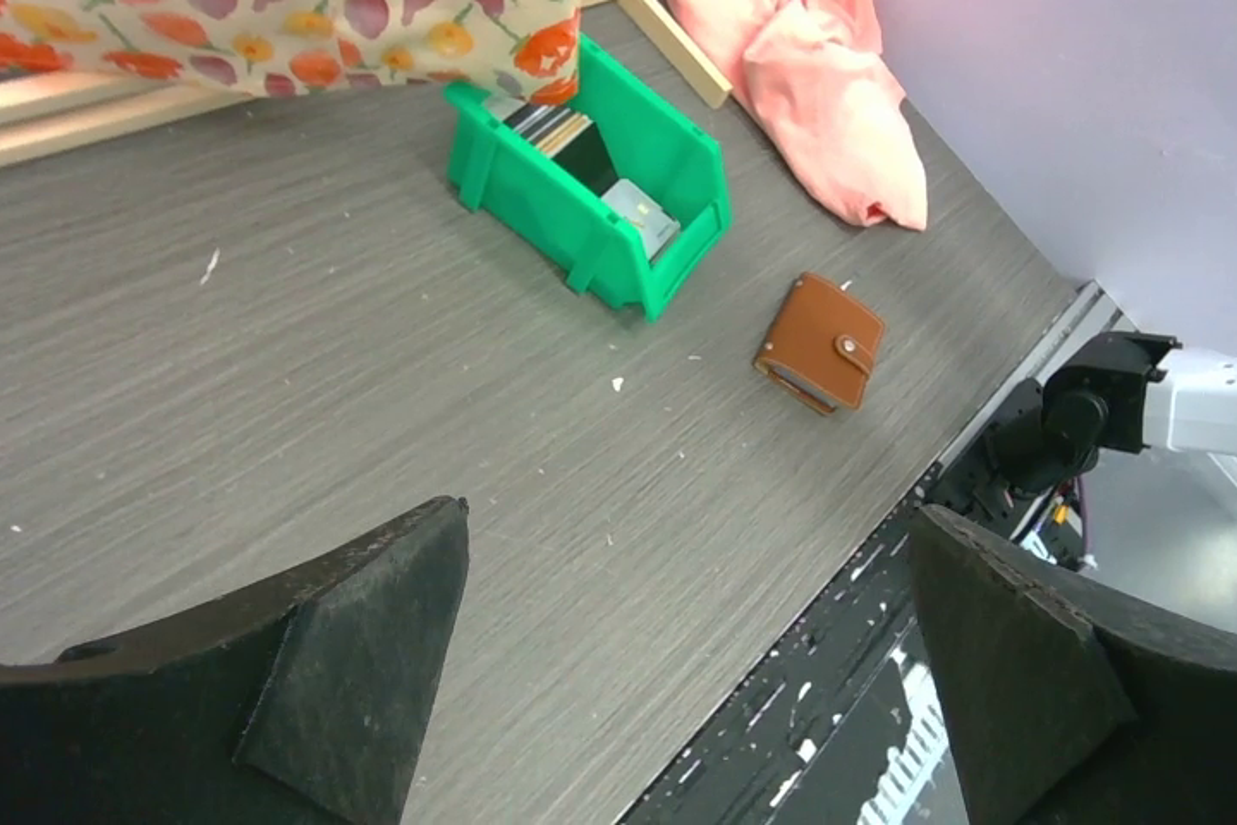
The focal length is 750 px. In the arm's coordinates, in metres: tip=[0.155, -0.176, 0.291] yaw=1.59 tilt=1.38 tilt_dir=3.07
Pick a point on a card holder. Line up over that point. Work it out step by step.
Card holder: pixel (822, 342)
Going straight down, the gripper lands at: (460, 686)
Error right in the picture ~ 0.227 m
Error up in the picture ~ 0.256 m
Picture right, in the arm's axes = (cos(yaw), sin(yaw)) = (cos(1.59), sin(1.59)) = (-0.019, 1.000)
Picture up, in the arm's axes = (-sin(yaw), cos(yaw)) = (-1.000, -0.019)
Move = error right * picture right + error up * picture up = 0.227 * (-0.019, 1.000) + 0.256 * (-1.000, -0.019) = (-0.260, 0.222) m
Target = tip + move = (0.155, -0.176) + (-0.260, 0.222) = (-0.105, 0.046) m
Distance to move = sqrt((-0.260)**2 + 0.222**2) = 0.342 m
Lined up before moving (within 0.02 m)? 0.342 >= 0.02, so no
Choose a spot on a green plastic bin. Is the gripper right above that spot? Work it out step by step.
Green plastic bin: pixel (512, 184)
Going straight down, the gripper lands at: (460, 686)
Error right in the picture ~ -0.016 m (measured in the arm's xy plane; from this camera angle, the point appears right of the landing spot)
Error up in the picture ~ 0.291 m
Picture right, in the arm's axes = (cos(yaw), sin(yaw)) = (cos(1.59), sin(1.59)) = (-0.019, 1.000)
Picture up, in the arm's axes = (-sin(yaw), cos(yaw)) = (-1.000, -0.019)
Move = error right * picture right + error up * picture up = -0.016 * (-0.019, 1.000) + 0.291 * (-1.000, -0.019) = (-0.291, -0.022) m
Target = tip + move = (0.155, -0.176) + (-0.291, -0.022) = (-0.136, -0.198) m
Distance to move = sqrt((-0.291)**2 + (-0.022)**2) = 0.292 m
Lined up (within 0.02 m)? 0.292 >= 0.02, so no
